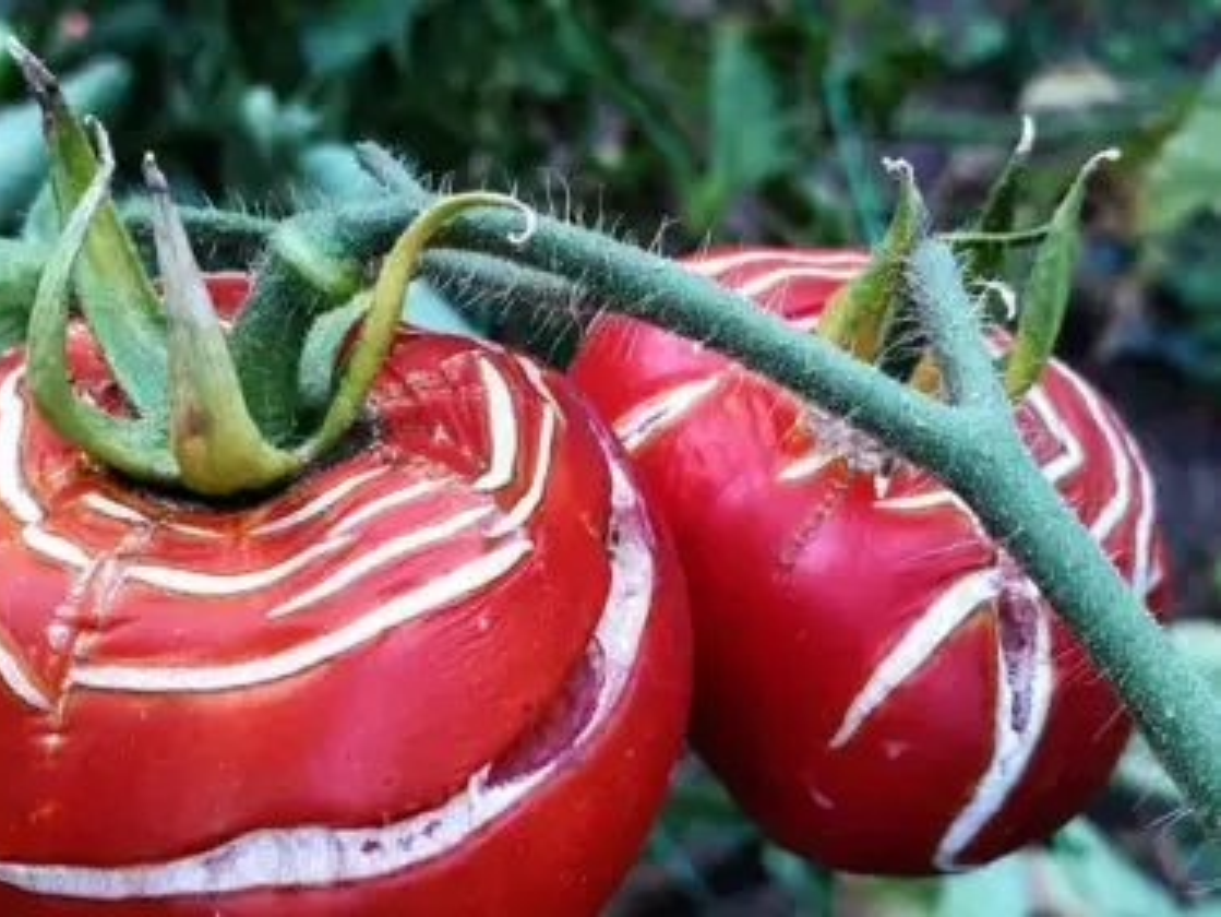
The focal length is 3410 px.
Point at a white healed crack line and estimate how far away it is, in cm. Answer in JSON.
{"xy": [371, 840], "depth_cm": 28.9}
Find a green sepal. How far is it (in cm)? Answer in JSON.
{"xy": [103, 253], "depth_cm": 30.5}
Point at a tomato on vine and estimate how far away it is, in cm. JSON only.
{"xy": [872, 597], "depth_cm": 32.2}
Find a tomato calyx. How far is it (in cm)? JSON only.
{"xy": [175, 329], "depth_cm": 28.5}
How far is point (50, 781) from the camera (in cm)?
28.8
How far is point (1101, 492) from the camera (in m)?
0.336
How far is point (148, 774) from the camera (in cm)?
28.5
